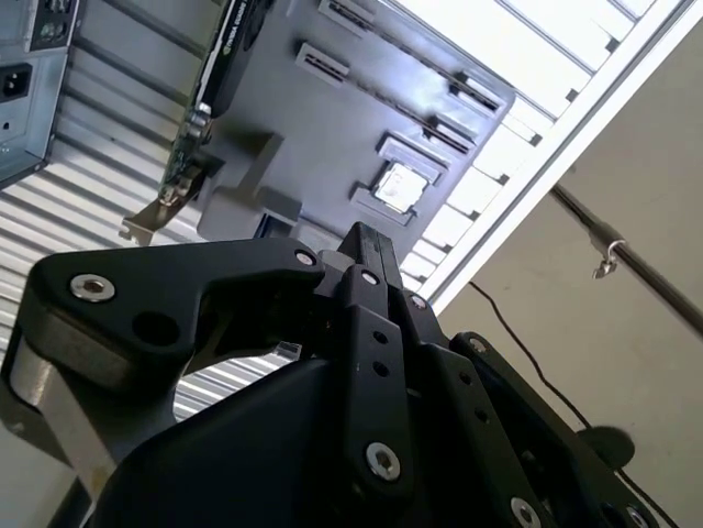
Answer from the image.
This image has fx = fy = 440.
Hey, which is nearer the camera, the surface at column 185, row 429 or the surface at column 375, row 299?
surface at column 185, row 429
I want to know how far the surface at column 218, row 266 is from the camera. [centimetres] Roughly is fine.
9
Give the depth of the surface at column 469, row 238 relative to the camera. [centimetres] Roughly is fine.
40
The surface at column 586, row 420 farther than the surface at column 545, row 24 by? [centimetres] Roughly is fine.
135
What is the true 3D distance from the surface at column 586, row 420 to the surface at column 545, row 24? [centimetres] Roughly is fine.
174
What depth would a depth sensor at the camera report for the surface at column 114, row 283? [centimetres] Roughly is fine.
7
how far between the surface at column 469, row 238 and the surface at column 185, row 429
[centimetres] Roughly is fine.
36
